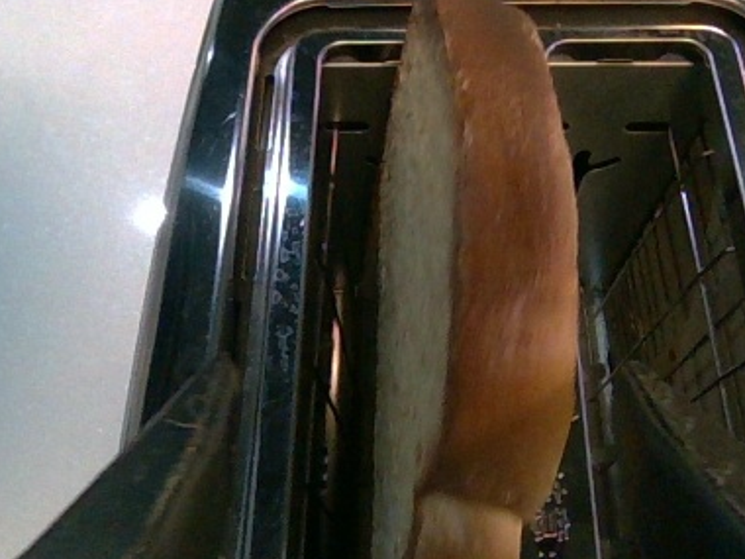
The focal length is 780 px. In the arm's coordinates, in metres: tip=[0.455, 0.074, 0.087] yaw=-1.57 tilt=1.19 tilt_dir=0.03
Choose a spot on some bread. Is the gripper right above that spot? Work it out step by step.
Bread: at (477, 281)
Going straight down, the gripper lands at: (419, 391)
Error right in the picture ≈ 0.008 m
Error up in the picture ≈ 0.013 m
Picture right, in the arm's axes = (cos(yaw), sin(yaw)) = (cos(-1.57), sin(-1.57)) = (0.001, -1.000)
Picture up, in the arm's axes = (-sin(yaw), cos(yaw)) = (1.000, 0.001)
Move = error right × picture right + error up × picture up = 0.008 × (0.001, -1.000) + 0.013 × (1.000, 0.001) = (0.013, -0.008) m
Target = tip + move = (0.455, 0.074) + (0.013, -0.008) = (0.468, 0.066) m
Length of the move = √(0.013² + (-0.008)²) = 0.015 m
Lined up (within 0.02 m)? 0.015 < 0.02, so yes
